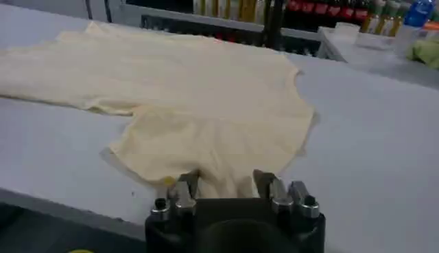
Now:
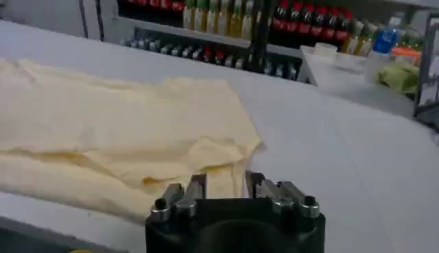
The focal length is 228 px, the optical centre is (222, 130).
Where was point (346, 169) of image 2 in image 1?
[403, 143]
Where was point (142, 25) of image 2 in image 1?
[151, 12]
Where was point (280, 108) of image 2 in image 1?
[314, 84]
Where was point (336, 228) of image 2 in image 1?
[412, 207]
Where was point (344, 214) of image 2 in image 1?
[417, 191]
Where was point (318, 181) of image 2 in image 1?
[376, 155]
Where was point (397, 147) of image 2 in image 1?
out of view
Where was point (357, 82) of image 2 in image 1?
[388, 60]
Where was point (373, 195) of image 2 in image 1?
out of view
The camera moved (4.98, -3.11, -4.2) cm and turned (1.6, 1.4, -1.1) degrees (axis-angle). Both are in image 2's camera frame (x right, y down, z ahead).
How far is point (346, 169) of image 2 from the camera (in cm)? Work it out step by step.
Same point in image 1: (403, 143)
Lens distortion: small
Without the rotation = (403, 143) rotated by (-1.6, -1.4, 1.1) degrees = (394, 152)
Shift in x = 394 - 346 = 48 px
Pixels from centre = 394 - 222 = 172 px
Depth = (focal length * move right - pixels from centre * move ahead) / shift = (228 * 4.98 - 172 * (-4.2)) / 48 = (1135.44 - (-722.4)) / 48 = 1857.84 / 48 = 38.7 cm
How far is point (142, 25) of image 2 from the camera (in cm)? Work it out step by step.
Same point in image 1: (151, 12)
Lens distortion: small
Without the rotation = (151, 12) rotated by (-1.6, -1.4, 1.1) degrees = (148, 18)
Shift in y = 18 - 25 = -7 px, too small to triangulate
Estimated depth: about 139.1 cm
